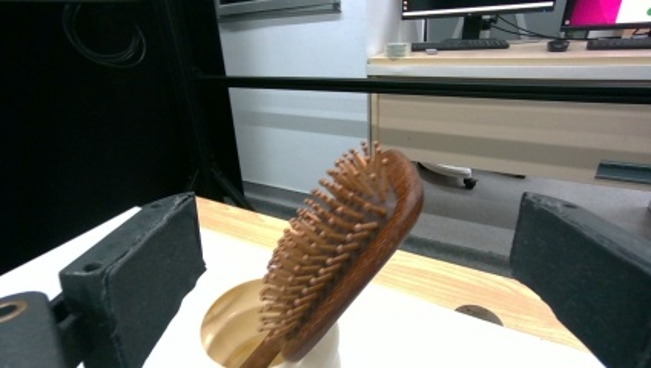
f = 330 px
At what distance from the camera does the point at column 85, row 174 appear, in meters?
1.25 m
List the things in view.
hairbrush, holder, gripper fingers, table, desk, monitors, keyboards, mouse
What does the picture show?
A brown hairbrush stands in a round, cream-coloured holder on a table between two dark gripper fingers, with a desk and monitors in the background.
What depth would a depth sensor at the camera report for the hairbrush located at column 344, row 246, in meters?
0.15 m
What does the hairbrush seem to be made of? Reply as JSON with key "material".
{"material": "wood"}
